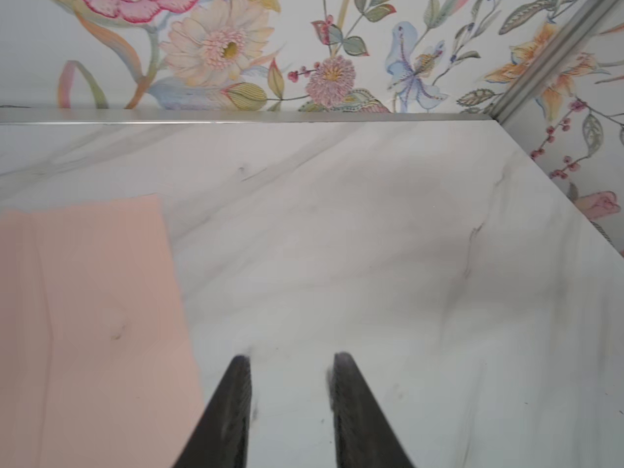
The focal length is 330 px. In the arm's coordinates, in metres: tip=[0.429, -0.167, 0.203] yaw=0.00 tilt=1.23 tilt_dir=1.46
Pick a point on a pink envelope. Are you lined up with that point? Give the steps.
Pink envelope: at (57, 333)
Spot straight below the gripper: (207, 454)
Offset right in the image ≈ -0.121 m
Offset up in the image ≈ 0.062 m
Image right, in the arm's axes = (cos(yaw), sin(yaw)) = (cos(0.00), sin(0.00)) = (1.000, 0.000)
Image up, in the arm's axes = (-sin(yaw), cos(yaw)) = (0.000, 1.000)
Move = offset right * image right + offset up * image up = -0.121 * (1.000, 0.000) + 0.062 * (0.000, 1.000) = (-0.121, 0.062) m
Target = tip + move = (0.429, -0.167) + (-0.121, 0.062) = (0.308, -0.105) m
Distance to move = sqrt((-0.121)^2 + 0.062^2) = 0.136 m
Lined up (within 0.02 m)? 0.136 >= 0.02, so no
